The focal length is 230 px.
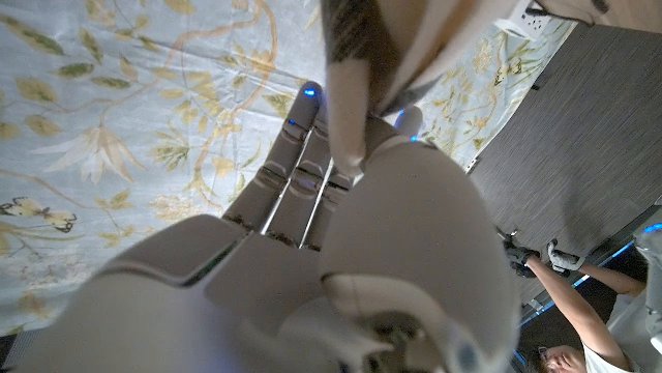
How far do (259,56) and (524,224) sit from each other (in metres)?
1.902

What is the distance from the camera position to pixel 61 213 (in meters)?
0.389

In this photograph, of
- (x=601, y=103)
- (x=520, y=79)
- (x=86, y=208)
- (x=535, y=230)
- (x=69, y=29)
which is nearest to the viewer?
(x=69, y=29)

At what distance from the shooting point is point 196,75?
0.355 meters

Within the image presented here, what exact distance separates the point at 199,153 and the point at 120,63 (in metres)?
0.152

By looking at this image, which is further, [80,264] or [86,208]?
[80,264]

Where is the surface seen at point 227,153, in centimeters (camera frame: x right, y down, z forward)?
(-20.9, -7.3, 44.5)

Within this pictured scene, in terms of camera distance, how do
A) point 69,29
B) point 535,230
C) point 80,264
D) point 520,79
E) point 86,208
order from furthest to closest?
point 535,230, point 520,79, point 80,264, point 86,208, point 69,29

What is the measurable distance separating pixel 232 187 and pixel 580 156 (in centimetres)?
185.0

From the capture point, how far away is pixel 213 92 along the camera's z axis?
0.378 metres

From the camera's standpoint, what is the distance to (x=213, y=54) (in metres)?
0.349

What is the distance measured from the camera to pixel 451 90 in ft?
1.971

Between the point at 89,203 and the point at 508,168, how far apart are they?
2077 millimetres

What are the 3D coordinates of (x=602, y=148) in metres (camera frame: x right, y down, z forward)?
(1.461, -0.231, 1.257)

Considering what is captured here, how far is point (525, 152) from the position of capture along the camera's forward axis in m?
1.548

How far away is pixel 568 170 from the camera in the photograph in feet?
4.516

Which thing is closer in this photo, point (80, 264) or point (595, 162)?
point (80, 264)

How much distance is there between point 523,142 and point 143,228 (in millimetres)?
2031

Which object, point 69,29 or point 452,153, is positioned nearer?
point 69,29

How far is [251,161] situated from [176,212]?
0.183 metres

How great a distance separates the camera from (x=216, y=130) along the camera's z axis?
0.413 m

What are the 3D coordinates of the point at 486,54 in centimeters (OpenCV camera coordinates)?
(38.9, -33.2, 59.0)

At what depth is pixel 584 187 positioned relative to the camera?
4.324ft
